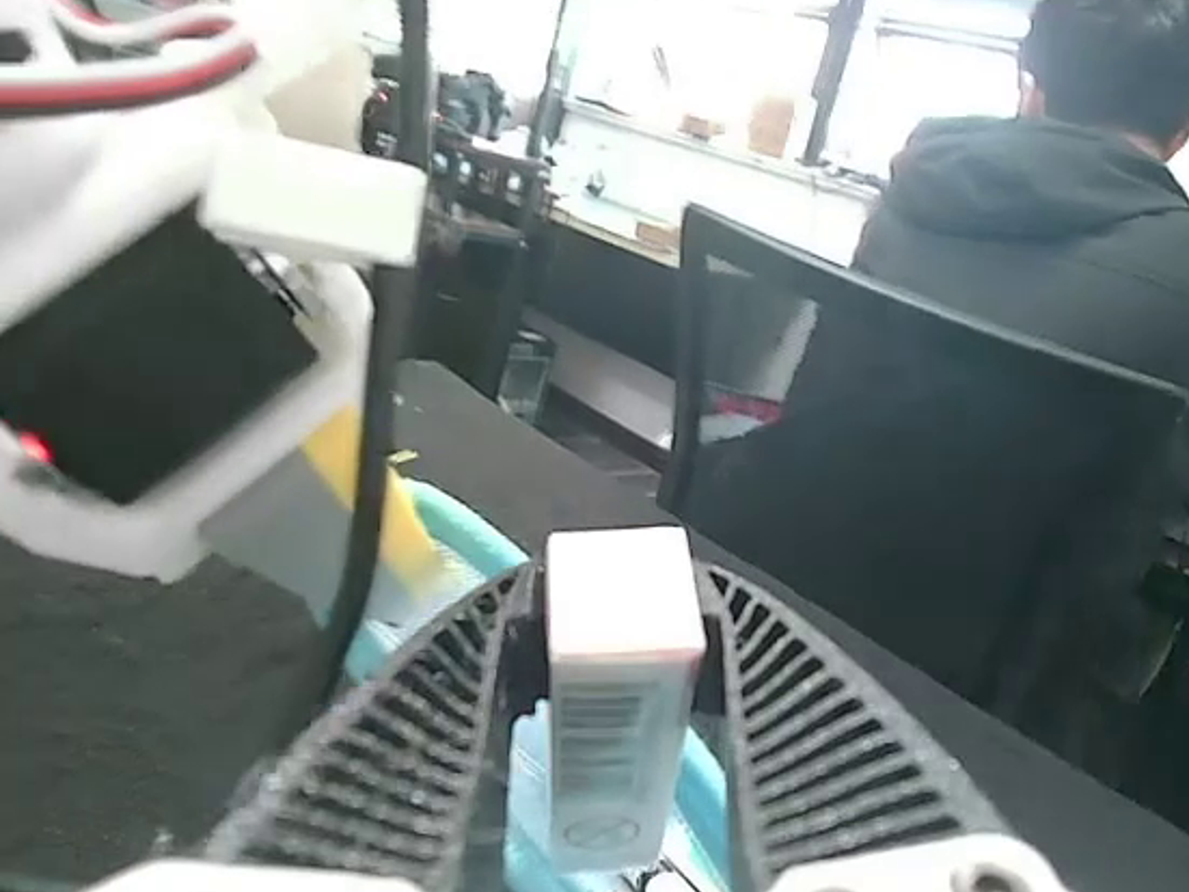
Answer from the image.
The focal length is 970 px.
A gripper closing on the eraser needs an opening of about 1.7 centimeters.
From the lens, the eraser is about 11.8 centimeters away.
